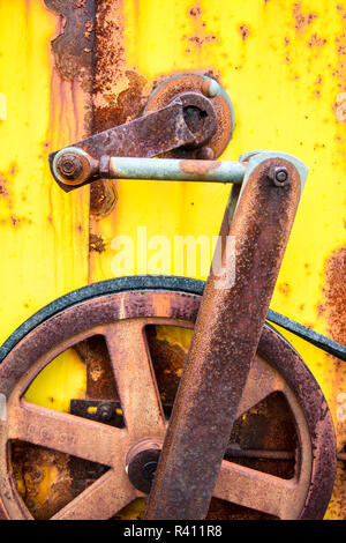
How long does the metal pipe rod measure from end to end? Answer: 7 inches
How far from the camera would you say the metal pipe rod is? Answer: 32 inches
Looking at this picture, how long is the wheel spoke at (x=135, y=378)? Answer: 7 inches
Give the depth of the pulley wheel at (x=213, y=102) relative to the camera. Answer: 36 inches
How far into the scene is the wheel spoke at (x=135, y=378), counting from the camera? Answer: 35 inches
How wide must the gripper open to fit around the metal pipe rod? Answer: 1 inch
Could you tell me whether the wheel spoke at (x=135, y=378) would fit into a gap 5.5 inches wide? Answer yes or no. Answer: yes
